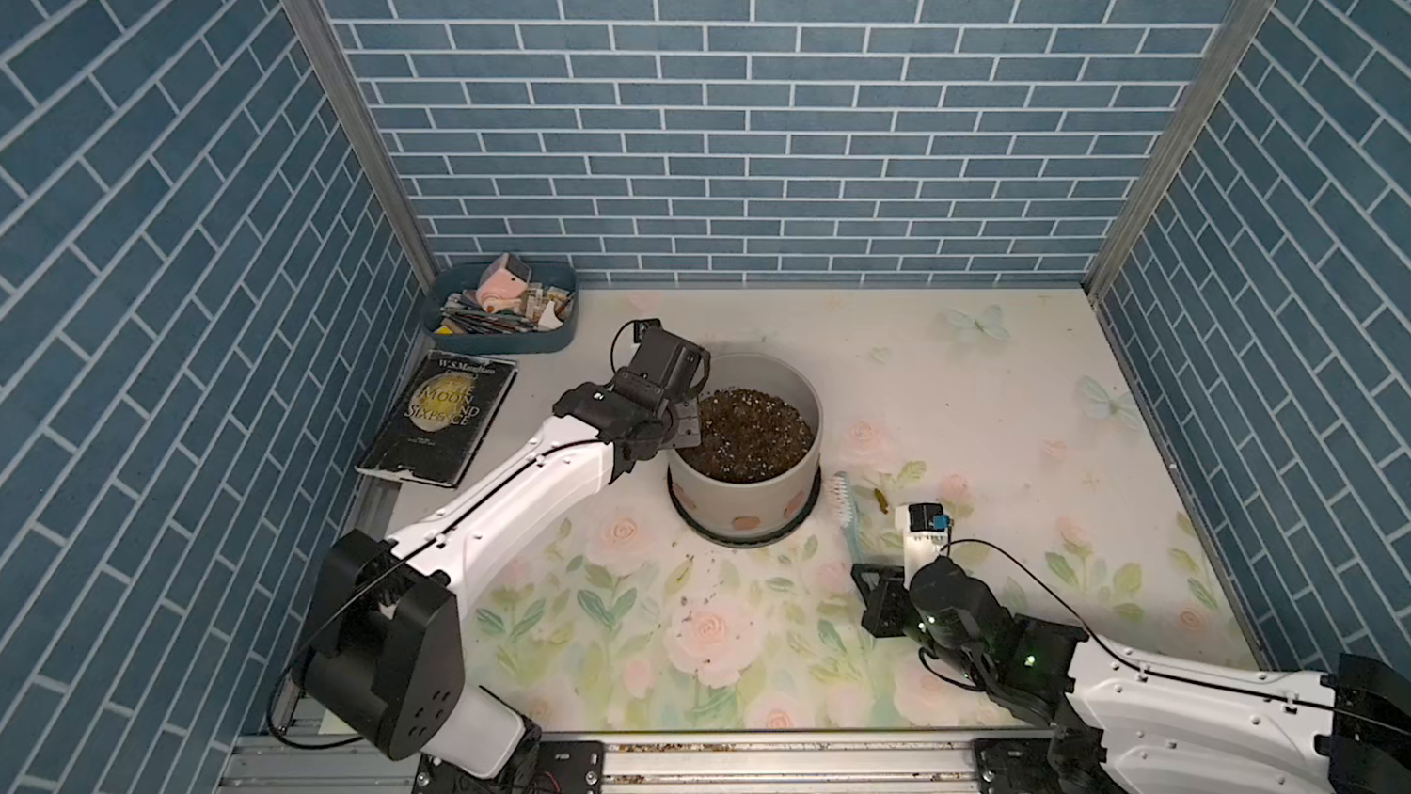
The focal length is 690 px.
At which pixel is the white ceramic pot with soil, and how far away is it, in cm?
(757, 468), 88.5 cm
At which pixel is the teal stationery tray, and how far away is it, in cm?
(475, 309), 114.8 cm
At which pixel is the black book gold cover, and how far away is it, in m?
(435, 429), 1.019 m
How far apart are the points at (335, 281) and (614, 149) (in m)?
0.438
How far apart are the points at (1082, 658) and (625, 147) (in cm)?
87.0
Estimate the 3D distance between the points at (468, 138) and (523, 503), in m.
0.731
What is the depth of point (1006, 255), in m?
1.228
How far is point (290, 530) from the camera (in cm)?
86.2
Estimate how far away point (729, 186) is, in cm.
110.4
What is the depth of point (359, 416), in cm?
103.0
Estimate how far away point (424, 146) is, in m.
1.048
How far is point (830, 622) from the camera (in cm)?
86.1
